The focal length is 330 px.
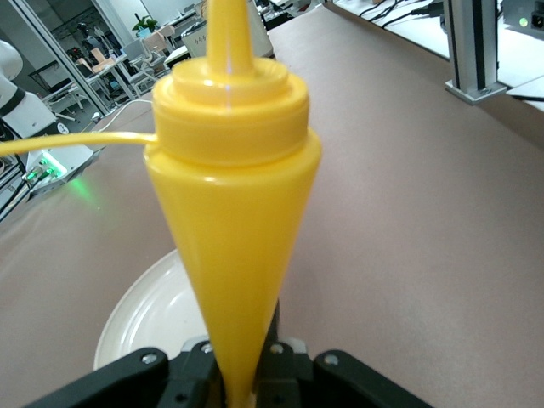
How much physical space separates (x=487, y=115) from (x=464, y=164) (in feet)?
0.322

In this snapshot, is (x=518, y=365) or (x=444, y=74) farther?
(x=444, y=74)

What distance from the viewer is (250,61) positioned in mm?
68

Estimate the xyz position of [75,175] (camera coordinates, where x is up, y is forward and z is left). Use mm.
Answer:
(93, 1009, 616)

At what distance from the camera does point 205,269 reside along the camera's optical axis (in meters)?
0.076

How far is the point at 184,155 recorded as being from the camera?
0.067 meters

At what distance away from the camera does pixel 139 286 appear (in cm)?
39.3

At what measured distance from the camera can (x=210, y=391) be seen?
0.093 meters

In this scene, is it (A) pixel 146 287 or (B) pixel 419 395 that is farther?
(A) pixel 146 287

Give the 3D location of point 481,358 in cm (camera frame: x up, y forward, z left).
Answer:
(-10.0, 21.3, -13.6)

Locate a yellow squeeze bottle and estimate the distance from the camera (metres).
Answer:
(234, 195), 0.066 metres

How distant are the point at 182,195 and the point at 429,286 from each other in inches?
10.01

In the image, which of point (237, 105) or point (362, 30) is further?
point (362, 30)

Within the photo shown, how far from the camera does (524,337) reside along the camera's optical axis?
0.212 metres

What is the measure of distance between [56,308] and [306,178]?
21.37 inches

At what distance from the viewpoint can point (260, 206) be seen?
0.068 metres

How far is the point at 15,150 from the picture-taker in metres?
0.097

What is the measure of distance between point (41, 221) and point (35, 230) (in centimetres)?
3.8

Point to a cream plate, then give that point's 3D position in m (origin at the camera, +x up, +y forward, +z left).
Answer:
[149, 319], at (-0.127, 0.365, 0.140)
